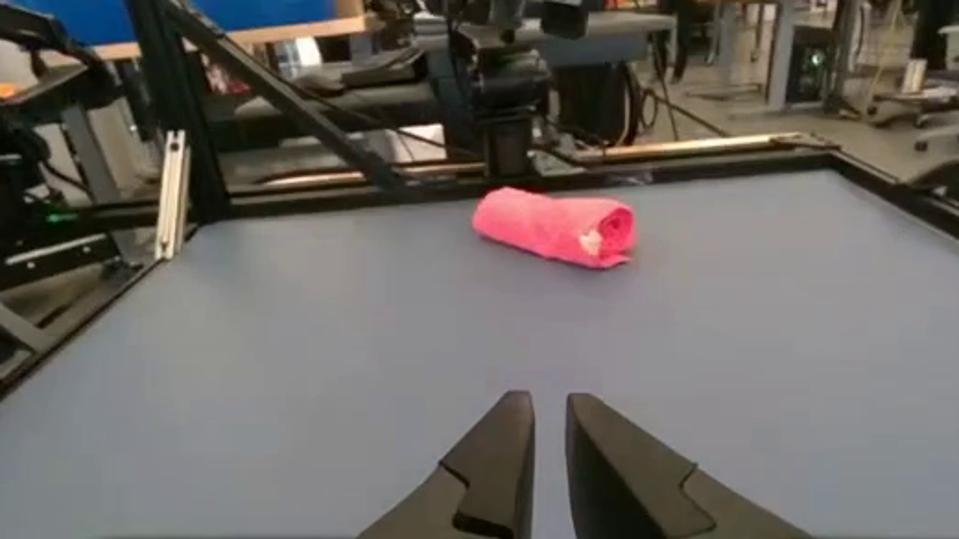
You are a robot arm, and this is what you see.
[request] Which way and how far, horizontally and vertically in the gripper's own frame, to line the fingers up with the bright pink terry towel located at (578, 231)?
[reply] Right by 0.067 m / down by 0.060 m
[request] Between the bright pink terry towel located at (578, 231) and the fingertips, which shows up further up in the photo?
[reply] The bright pink terry towel located at (578, 231)
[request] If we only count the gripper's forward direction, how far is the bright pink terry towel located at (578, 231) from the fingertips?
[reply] 0.423 m
